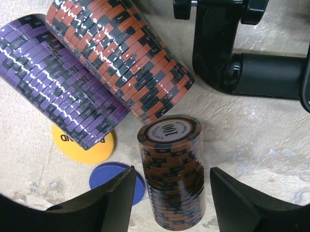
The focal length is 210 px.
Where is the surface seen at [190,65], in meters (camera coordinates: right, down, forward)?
(0.022, -0.031, 0.129)

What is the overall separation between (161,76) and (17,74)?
0.069m

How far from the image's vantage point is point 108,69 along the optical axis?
9.8 cm

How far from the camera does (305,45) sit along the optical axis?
0.368 ft

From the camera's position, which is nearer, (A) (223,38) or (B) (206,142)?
(A) (223,38)

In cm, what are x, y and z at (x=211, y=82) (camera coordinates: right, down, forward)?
(3.0, -1.8, 11.1)

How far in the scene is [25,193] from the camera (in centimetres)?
20.8

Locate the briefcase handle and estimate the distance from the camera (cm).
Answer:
[282, 78], 10.1 cm

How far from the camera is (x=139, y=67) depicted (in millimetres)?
96

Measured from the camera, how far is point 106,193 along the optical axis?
9.0 cm

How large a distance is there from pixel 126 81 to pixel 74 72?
0.031 meters

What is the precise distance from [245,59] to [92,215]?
0.094 meters

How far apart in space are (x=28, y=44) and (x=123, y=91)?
0.162 ft

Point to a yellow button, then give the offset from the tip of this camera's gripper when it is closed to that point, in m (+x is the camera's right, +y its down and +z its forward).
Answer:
(83, 156), offset (-0.069, -0.006, 0.026)

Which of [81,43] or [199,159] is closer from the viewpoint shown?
[81,43]

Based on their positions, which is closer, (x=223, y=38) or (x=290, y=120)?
(x=223, y=38)

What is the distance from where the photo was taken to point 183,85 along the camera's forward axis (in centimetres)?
10.2

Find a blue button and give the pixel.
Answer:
[108,174]

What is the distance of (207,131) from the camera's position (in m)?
0.147

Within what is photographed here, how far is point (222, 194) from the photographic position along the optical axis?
10.6 centimetres
